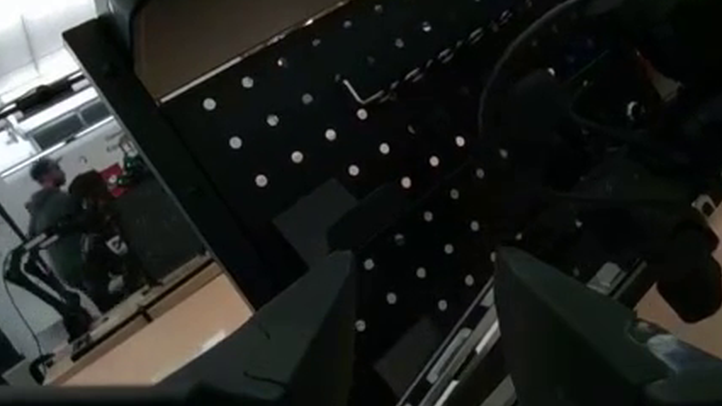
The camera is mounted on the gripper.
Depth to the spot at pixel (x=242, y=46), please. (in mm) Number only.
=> 398
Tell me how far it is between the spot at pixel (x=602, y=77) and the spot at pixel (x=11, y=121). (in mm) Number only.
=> 4713
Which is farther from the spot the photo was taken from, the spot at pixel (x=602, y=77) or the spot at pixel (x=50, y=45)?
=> spot at pixel (x=50, y=45)
